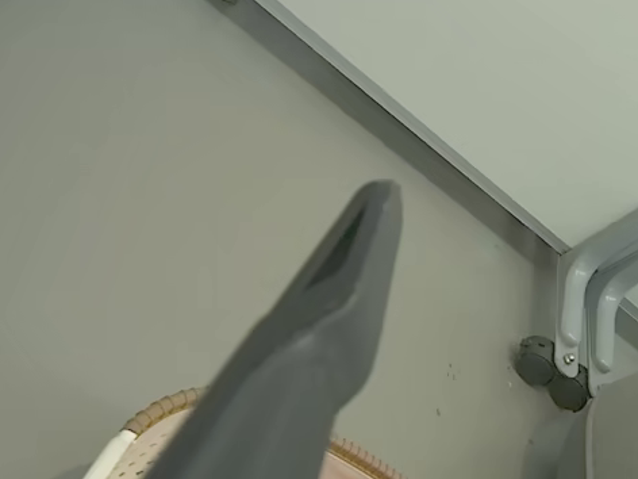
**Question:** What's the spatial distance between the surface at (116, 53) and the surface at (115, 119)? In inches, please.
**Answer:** 3.7

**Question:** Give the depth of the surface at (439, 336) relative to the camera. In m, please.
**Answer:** 0.861

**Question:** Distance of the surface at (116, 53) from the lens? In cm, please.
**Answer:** 80.2

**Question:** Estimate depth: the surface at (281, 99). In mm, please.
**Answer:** 919

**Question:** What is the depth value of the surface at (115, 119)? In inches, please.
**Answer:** 29.8

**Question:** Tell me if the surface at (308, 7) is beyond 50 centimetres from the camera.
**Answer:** yes

